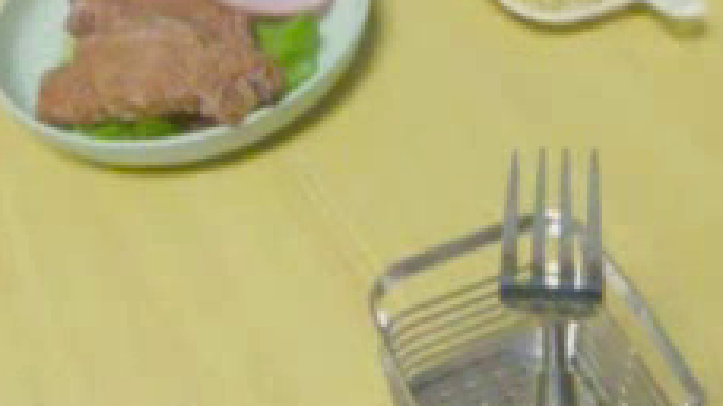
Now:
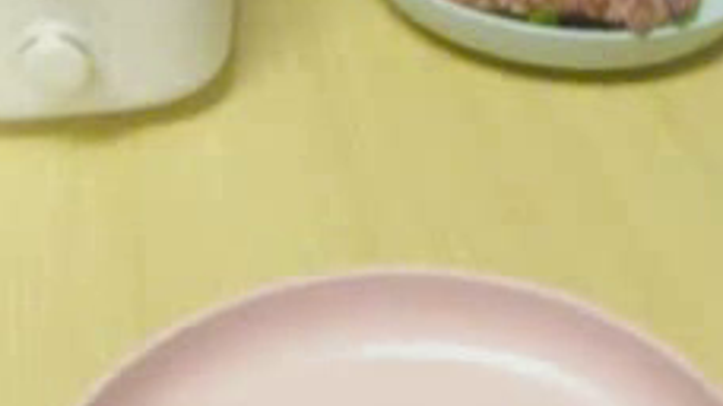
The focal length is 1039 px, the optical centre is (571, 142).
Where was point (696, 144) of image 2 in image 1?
[308, 208]
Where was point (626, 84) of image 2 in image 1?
[244, 161]
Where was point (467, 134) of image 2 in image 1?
[103, 248]
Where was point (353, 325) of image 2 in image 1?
out of view
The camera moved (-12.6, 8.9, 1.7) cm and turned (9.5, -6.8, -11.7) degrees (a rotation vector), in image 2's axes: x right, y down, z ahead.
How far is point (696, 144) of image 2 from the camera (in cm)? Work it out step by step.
Same point in image 1: (308, 208)
Lens distortion: too large to triangulate
Depth ~ 42.7 cm
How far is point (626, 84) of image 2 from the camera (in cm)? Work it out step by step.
Same point in image 1: (244, 161)
Lens distortion: too large to triangulate
Depth ~ 45.7 cm
